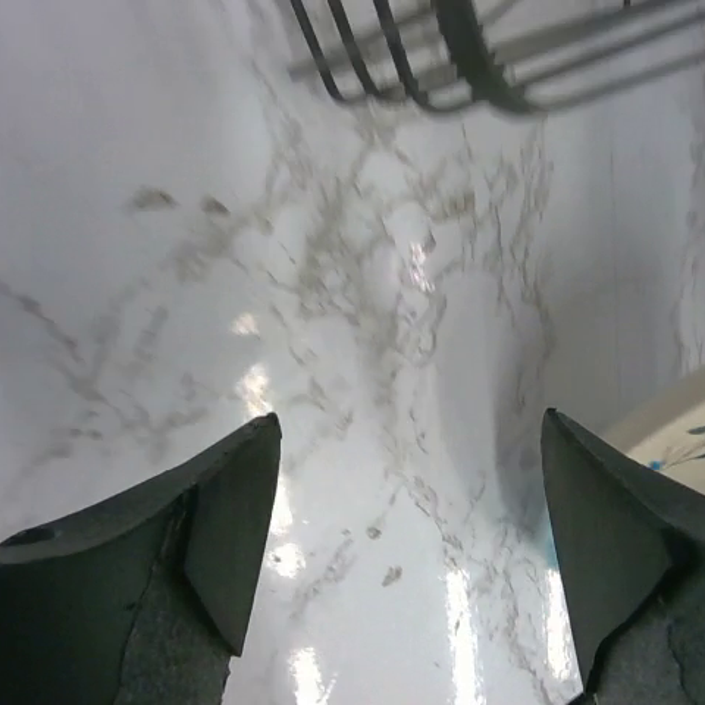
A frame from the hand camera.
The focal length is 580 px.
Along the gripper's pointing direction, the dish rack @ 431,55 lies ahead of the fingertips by 0.169m.
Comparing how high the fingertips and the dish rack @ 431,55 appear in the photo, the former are lower.
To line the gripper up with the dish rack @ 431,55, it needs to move 0.009m to the right.
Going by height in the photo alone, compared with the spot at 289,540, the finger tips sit higher.
